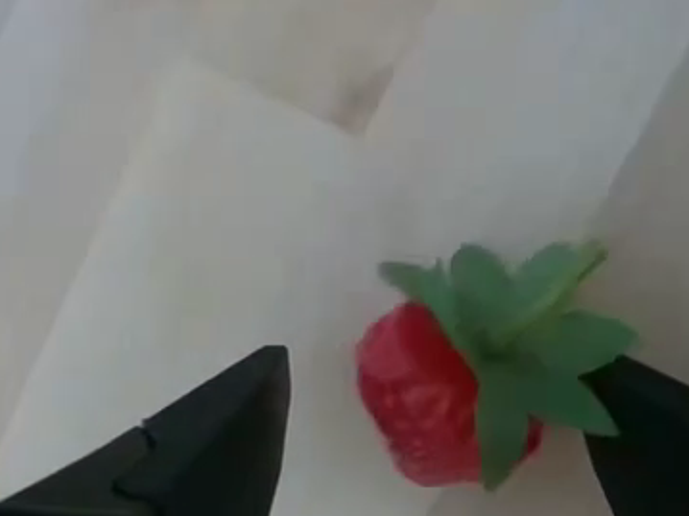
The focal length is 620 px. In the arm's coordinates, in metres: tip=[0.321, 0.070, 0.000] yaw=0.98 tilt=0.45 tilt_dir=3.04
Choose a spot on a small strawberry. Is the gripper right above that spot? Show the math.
Small strawberry: pixel (475, 357)
Spot straight below the gripper: (436, 378)
Gap right in the image ≈ 0.008 m
Gap up in the image ≈ 0.006 m
Image right, in the arm's axes = (cos(yaw), sin(yaw)) = (cos(0.98), sin(0.98)) = (0.557, 0.830)
Image up, in the arm's axes = (-sin(yaw), cos(yaw)) = (-0.830, 0.557)
Move = gap right * image right + gap up * image up = 0.008 * (0.557, 0.830) + 0.006 * (-0.830, 0.557) = (-0.001, 0.010) m
Target = tip + move = (0.321, 0.070) + (-0.001, 0.010) = (0.320, 0.080) m
Distance to move = sqrt((-0.001)^2 + 0.010^2) = 0.010 m
Lined up (within 0.02 m)? 0.010 < 0.02, so yes
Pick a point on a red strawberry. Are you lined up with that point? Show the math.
Red strawberry: pixel (415, 373)
Spot straight below the gripper: (436, 378)
Gap right in the image ≈ 0.000 m
Gap up in the image ≈ 0.004 m
Image right, in the arm's axes = (cos(yaw), sin(yaw)) = (cos(0.98), sin(0.98)) = (0.557, 0.830)
Image up, in the arm's axes = (-sin(yaw), cos(yaw)) = (-0.830, 0.557)
Move = gap right * image right + gap up * image up = 0.000 * (0.557, 0.830) + 0.004 * (-0.830, 0.557) = (-0.003, 0.002) m
Target = tip + move = (0.321, 0.070) + (-0.003, 0.002) = (0.318, 0.072) m
Distance to move = sqrt((-0.003)^2 + 0.002^2) = 0.004 m
Lined up (within 0.02 m)? 0.004 < 0.02, so yes
